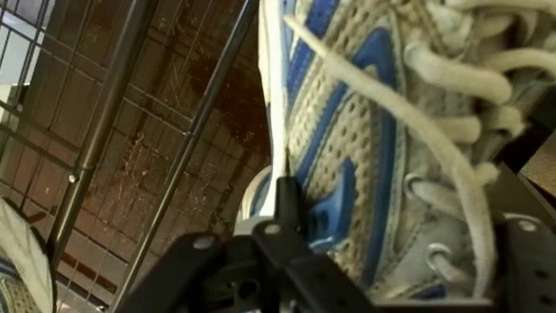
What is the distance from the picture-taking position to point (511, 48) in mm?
114

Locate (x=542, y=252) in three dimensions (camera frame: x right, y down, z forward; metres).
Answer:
(0.062, 0.023, 0.103)

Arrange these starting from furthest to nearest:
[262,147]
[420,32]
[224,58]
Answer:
[262,147] > [224,58] > [420,32]

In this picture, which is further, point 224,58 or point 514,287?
point 224,58

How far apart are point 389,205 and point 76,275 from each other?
2.461 ft

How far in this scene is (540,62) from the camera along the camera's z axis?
0.115 meters

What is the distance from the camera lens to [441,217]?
0.420 feet

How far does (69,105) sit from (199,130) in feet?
1.065

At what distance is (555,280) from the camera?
0.303 ft

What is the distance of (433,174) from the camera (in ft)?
0.407

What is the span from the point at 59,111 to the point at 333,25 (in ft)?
2.233

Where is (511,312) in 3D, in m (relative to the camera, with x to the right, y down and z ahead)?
(0.046, 0.031, 0.087)

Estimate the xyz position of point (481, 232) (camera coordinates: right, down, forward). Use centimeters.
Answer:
(5.5, 2.1, 12.0)

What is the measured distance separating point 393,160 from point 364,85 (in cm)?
2.3

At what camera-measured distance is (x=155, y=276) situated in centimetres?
10.2

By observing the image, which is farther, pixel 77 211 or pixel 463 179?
pixel 77 211

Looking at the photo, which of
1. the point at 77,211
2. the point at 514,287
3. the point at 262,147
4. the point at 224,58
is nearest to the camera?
the point at 514,287

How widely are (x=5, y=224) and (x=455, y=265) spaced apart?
319 mm

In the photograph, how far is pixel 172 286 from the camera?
99 millimetres

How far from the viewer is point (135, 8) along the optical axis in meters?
0.279

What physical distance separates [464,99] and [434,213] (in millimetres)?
34

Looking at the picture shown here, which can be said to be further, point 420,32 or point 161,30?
point 161,30

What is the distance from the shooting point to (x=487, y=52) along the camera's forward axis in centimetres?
11.4
